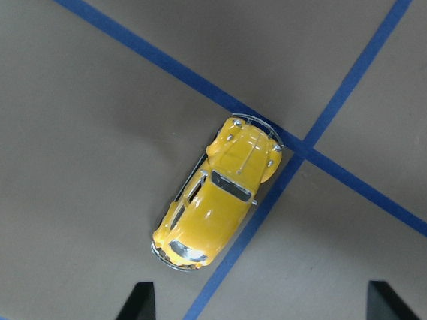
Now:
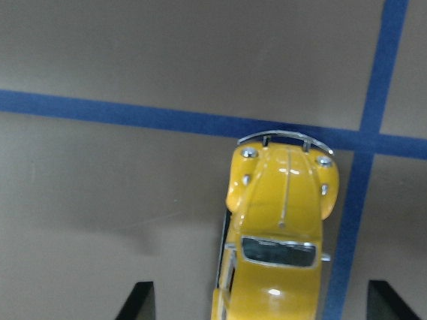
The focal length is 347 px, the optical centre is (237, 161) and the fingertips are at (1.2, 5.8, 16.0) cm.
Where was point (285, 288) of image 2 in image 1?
[226, 208]
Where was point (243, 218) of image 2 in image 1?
[218, 159]
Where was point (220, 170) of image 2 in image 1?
[211, 127]
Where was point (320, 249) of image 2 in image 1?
[253, 197]
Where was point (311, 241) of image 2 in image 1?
[250, 190]
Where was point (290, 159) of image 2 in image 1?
[258, 138]
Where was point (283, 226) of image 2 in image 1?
[239, 174]
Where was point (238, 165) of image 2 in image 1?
[227, 128]
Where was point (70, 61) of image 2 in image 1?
[149, 14]
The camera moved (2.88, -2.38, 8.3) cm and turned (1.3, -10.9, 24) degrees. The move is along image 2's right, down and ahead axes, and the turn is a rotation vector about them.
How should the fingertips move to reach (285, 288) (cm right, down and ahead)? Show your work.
Match in image 1: (226, 208)
Lens distortion: small
With the camera's turn undone = (226, 208) rotated by (-1.3, 10.9, -24) degrees = (313, 203)
Disparity in y = 203 − 288 = -85 px
Pixels from centre = 203 − 161 = 42 px
Depth = (focal length × move down − pixels from centre × move ahead) ÷ disparity = (347 × (-2.38) − 42 × 8.3) ÷ (-85) = (-825.86 − 348.6) ÷ (-85) = -1174.46 ÷ (-85) = 13.8 cm
Right of the camera = (x − centre x) × depth ÷ focal length = (285 − 237) × 13.8 ÷ 347 = 1.9 cm
Down from the camera = (y − centre y) × depth ÷ focal length = (288 − 161) × 13.8 ÷ 347 = 5.1 cm
From the fingertips = (right, down, depth) − fingertips = (1.9, 5.1, 13.8) − (1.2, 5.8, 16.0) = (0.7, -0.7, -2.2) cm
Between the fingers? yes
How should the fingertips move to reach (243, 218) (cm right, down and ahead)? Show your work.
Match in image 1: (218, 159)
Lens distortion: small
With the camera's turn undone = (218, 159) rotated by (-1.3, 10.9, -24) degrees = (285, 161)
Disparity in y = 161 − 218 = -57 px
Pixels from centre = 161 − 161 = 0 px
Depth = (focal length × move down − pixels from centre × move ahead) ÷ disparity = (347 × (-2.38) − 0 × 8.3) ÷ (-57) = (-825.86 − 0) ÷ (-57) = -825.86 ÷ (-57) = 14.5 cm
Right of the camera = (x − centre x) × depth ÷ focal length = (243 − 237) × 14.5 ÷ 347 = 0.3 cm
Down from the camera = (y − centre y) × depth ÷ focal length = (218 − 161) × 14.5 ÷ 347 = 2.4 cm
From the fingertips = (right, down, depth) − fingertips = (0.3, 2.4, 14.5) − (1.2, 5.8, 16.0) = (-0.9, -3.4, -1.5) cm
Between the fingers? no
